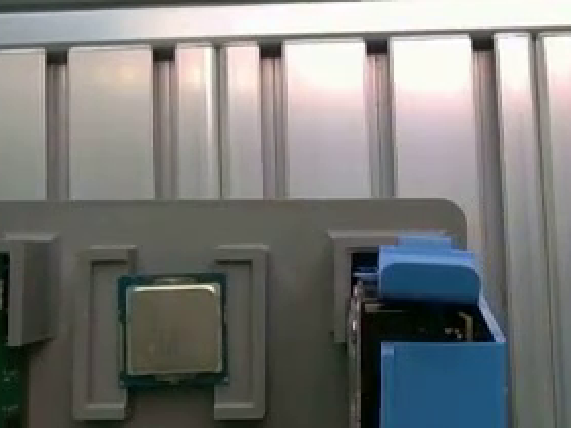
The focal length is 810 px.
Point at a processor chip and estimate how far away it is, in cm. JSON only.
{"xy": [172, 316], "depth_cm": 27.0}
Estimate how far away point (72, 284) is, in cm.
27.7
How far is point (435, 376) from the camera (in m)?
0.129
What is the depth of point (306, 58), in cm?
29.9
